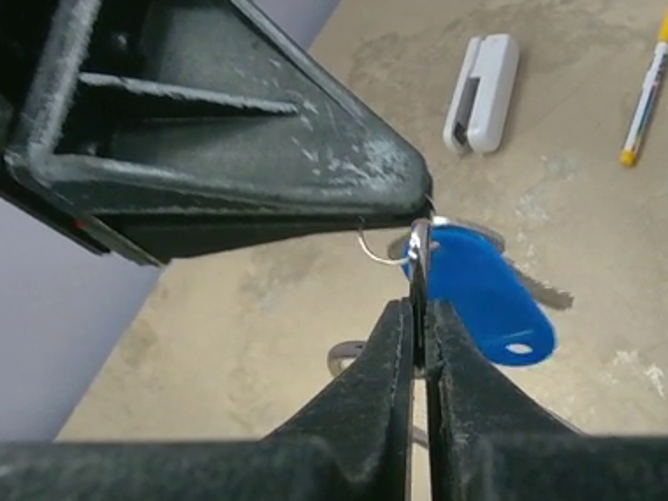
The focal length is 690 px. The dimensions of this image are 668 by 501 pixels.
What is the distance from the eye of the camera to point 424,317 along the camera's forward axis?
0.415 feet

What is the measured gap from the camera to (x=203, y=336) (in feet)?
2.160

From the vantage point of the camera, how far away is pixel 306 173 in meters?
0.152

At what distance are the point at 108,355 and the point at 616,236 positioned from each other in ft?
1.749

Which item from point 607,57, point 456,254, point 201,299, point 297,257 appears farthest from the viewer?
point 201,299

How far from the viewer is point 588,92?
51.1 cm

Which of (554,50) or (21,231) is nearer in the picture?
(554,50)

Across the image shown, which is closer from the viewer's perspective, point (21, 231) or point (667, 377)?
point (667, 377)

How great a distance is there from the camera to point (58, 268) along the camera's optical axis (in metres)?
0.692

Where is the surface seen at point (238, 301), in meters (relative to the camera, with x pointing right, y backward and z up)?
(-0.086, -0.650, -0.047)

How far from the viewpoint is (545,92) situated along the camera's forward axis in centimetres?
53.5

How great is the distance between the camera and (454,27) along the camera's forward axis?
2.070 ft

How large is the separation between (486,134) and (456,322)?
424 millimetres

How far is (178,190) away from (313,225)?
0.031 m

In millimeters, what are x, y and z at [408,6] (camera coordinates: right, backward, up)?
(75, -683, 245)

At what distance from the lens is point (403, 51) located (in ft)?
2.158

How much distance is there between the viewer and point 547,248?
1.565ft

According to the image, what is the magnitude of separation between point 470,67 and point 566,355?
25.3 cm

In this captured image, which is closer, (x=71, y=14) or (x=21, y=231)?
(x=71, y=14)

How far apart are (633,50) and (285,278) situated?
347 mm

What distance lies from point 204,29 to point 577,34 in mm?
451

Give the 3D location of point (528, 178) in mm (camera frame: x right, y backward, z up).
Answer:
(148, -511, 55)

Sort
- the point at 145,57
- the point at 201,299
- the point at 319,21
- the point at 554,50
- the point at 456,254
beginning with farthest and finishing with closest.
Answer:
1. the point at 319,21
2. the point at 201,299
3. the point at 554,50
4. the point at 145,57
5. the point at 456,254
